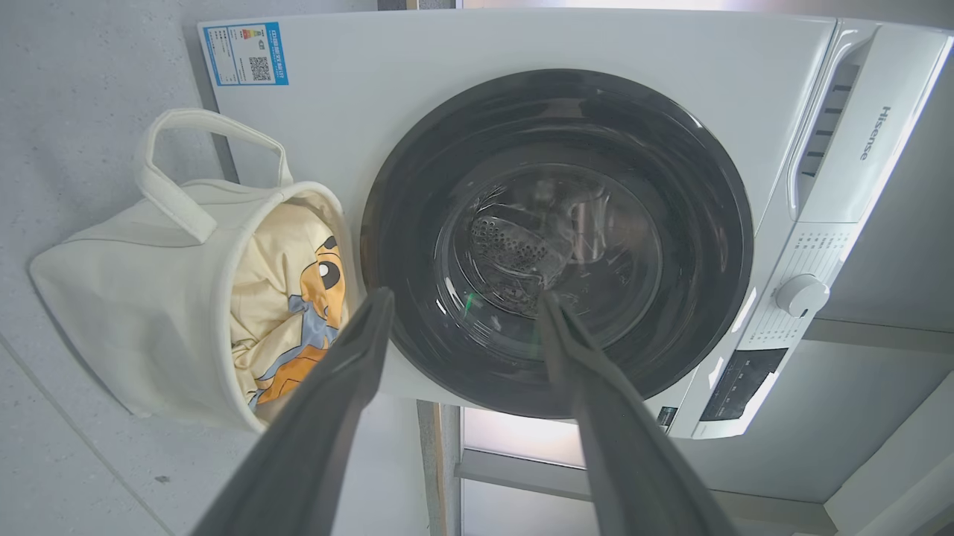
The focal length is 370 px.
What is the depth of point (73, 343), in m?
0.363
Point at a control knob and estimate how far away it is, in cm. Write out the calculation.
Pixel: (802, 295)
Endpoints: (787, 313), (817, 278)
Size in the image = √((817 - 787)² + (313 - 278)²) = 46 px
Physical size ≈ 5.5 cm
Depth = focal length · physical size / size in the image = 370 · 5.5 / 46 = 44.2 cm
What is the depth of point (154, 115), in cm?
44.4
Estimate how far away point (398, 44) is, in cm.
41.8
